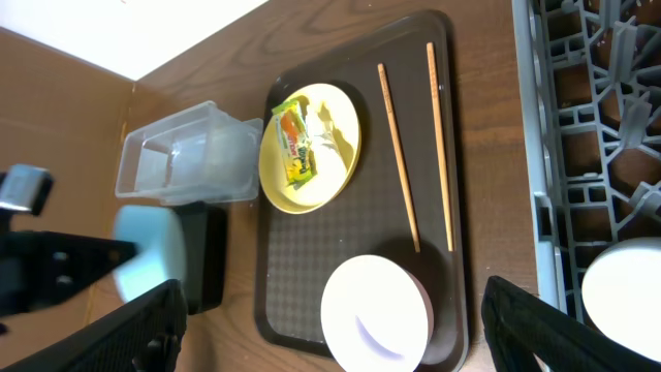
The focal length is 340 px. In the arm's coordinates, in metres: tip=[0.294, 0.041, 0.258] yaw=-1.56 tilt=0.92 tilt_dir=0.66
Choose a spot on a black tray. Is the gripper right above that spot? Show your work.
Black tray: pixel (356, 226)
Where the gripper would land: (515, 285)
Error right in the image ≈ -0.165 m
Error up in the image ≈ 0.065 m
Image right, in the arm's axes = (cos(yaw), sin(yaw)) = (cos(-1.56), sin(-1.56)) = (0.011, -1.000)
Image up, in the arm's axes = (-sin(yaw), cos(yaw)) = (1.000, 0.011)
Move = error right * image right + error up * image up = -0.165 * (0.011, -1.000) + 0.065 * (1.000, 0.011) = (0.063, 0.166) m
Target = tip + move = (0.294, 0.041) + (0.063, 0.166) = (0.357, 0.207) m
Distance to move = sqrt(0.063^2 + 0.166^2) = 0.178 m
Lined up (within 0.02 m)? 0.178 >= 0.02, so no
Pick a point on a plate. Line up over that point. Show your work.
Plate: pixel (296, 202)
Where the gripper would land: (515, 285)
Error right in the image ≈ -0.264 m
Error up in the image ≈ 0.108 m
Image right, in the arm's axes = (cos(yaw), sin(yaw)) = (cos(-1.56), sin(-1.56)) = (0.011, -1.000)
Image up, in the arm's axes = (-sin(yaw), cos(yaw)) = (1.000, 0.011)
Move = error right * image right + error up * image up = -0.264 * (0.011, -1.000) + 0.108 * (1.000, 0.011) = (0.105, 0.265) m
Target = tip + move = (0.294, 0.041) + (0.105, 0.265) = (0.399, 0.306) m
Distance to move = sqrt(0.105^2 + 0.265^2) = 0.285 m
Lined up before moving (within 0.02 m)? 0.285 >= 0.02, so no
